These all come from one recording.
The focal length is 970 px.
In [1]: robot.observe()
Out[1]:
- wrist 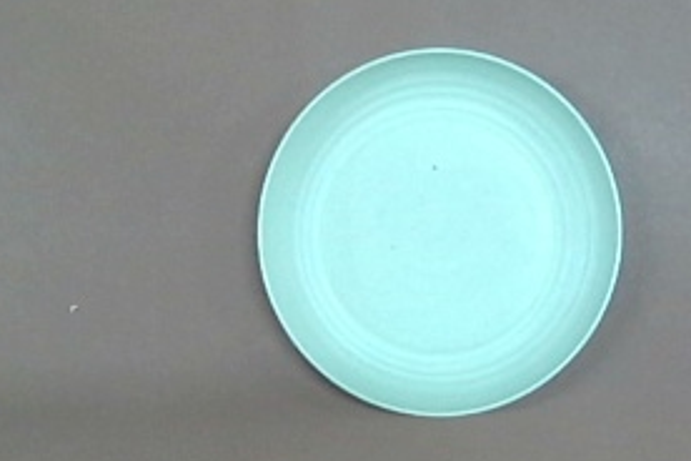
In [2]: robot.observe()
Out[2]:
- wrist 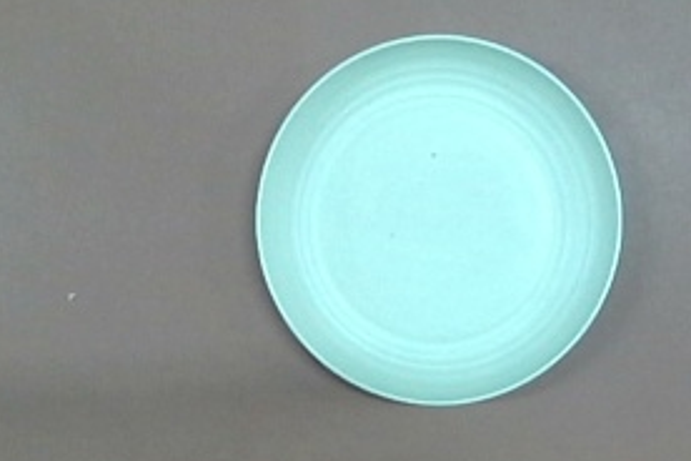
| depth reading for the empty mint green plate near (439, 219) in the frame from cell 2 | 0.62 meters. |
